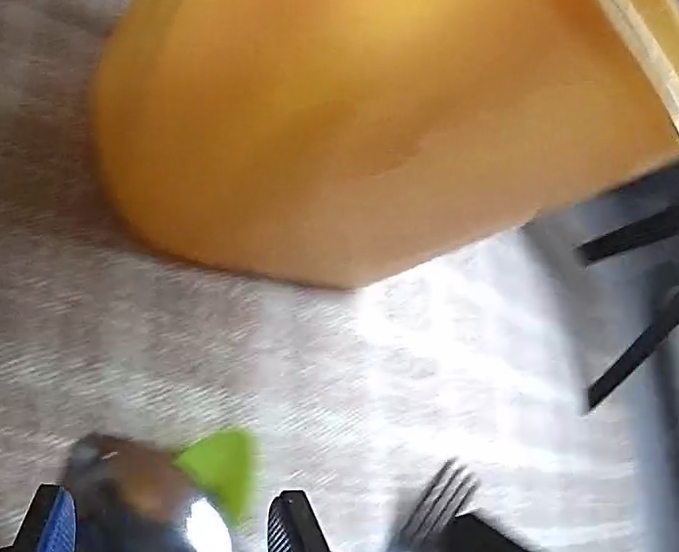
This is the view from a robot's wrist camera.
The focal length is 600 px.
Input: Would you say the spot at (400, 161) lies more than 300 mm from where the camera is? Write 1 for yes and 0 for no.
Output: 0
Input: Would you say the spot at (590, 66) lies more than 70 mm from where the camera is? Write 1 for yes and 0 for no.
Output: 1
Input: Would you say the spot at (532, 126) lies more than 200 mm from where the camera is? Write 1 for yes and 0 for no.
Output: 0
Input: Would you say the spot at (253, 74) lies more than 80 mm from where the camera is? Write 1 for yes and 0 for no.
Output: 1
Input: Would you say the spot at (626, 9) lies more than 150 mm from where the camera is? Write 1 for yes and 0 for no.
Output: 0
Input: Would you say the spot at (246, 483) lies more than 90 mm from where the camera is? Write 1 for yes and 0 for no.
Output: 1
